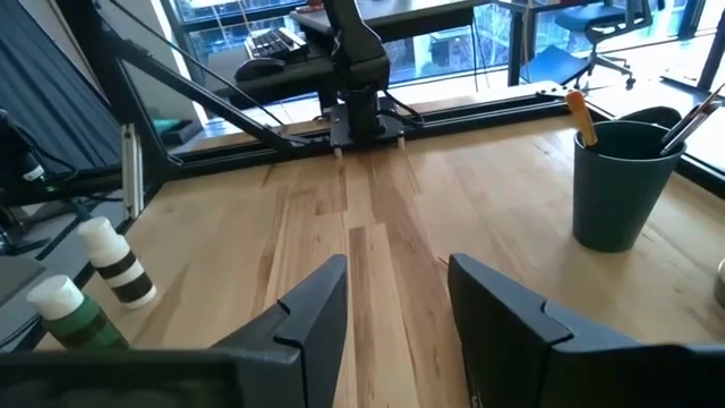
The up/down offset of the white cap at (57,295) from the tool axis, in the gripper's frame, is 10cm down.
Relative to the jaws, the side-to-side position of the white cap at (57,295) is 24cm to the left.
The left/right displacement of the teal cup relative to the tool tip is 19cm to the right.
